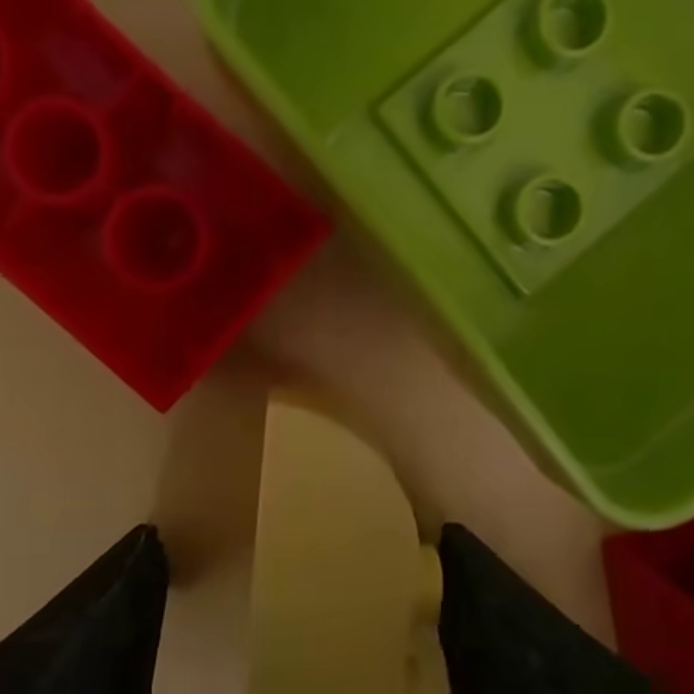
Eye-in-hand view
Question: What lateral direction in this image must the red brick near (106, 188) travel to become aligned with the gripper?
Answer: Right

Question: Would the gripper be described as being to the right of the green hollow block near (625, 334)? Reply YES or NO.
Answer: NO

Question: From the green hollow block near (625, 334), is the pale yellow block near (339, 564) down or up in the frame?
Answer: Down

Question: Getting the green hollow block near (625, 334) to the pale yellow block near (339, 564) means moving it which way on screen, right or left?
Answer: Left

